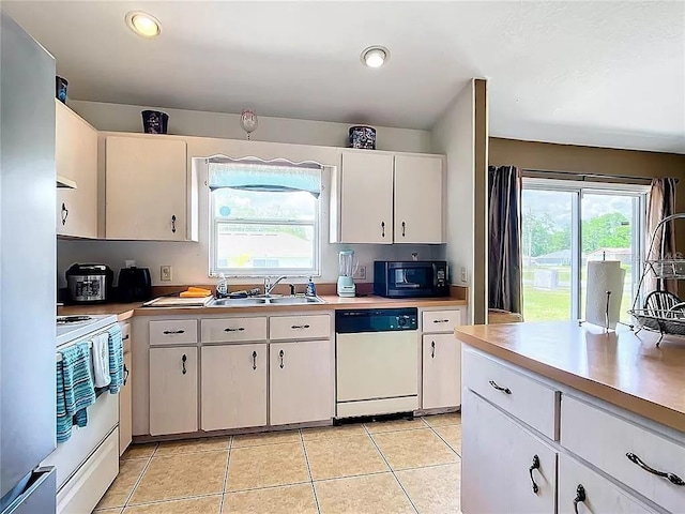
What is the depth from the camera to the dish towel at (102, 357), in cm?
172.3
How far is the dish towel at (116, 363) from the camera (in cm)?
187.4
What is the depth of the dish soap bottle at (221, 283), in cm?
291.4
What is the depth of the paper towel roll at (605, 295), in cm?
141.1
